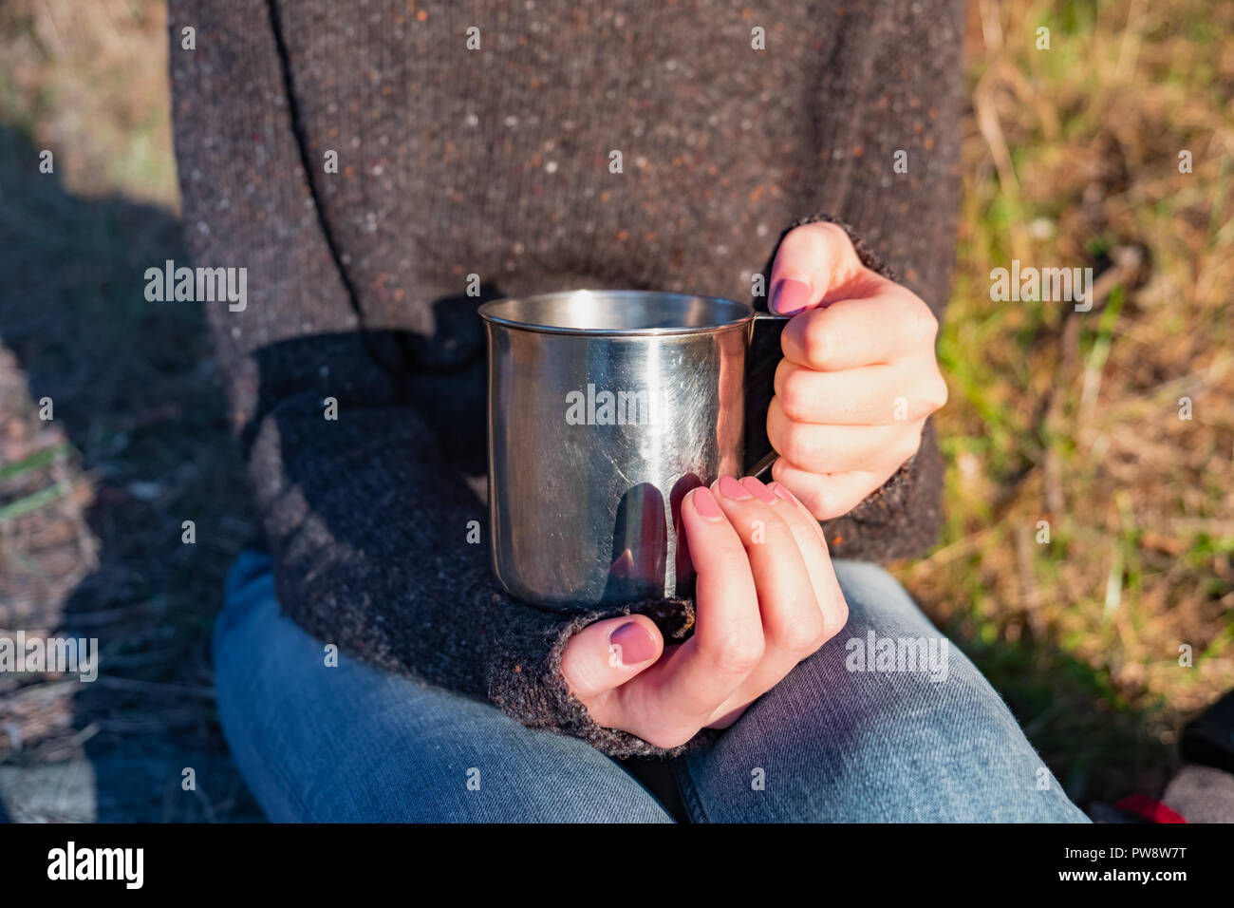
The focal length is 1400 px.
Q: When you look at this photo, can you tell me which of the two, the point at [389, 276] or the point at [608, 598], is positioned farther away from the camera that took it? Reply in plain English.
A: The more distant is the point at [389, 276].
Q: Depth-wise, which is further back, the point at [822, 196] or the stainless steel mug at [613, 434]? Reply in plain English.
A: The point at [822, 196], by depth.
Q: Is the point at [340, 7] more than 9 inches from where the picture was taken?
A: Yes
Q: I want to know how far the blue jeans at [548, 775] is from the camera. Reply in plain English.
A: Looks like 17.2 inches.
Q: How far would I have to move to get from the blue jeans at [548, 775] to the stainless steel mug at [613, 434] in a straight line? Reply in plain English.
A: About 4.6 inches, straight-line.
Q: What distance is there between the point at [340, 7] and the point at [822, 196]? Reply in plain English.
A: About 7.9 inches, straight-line.
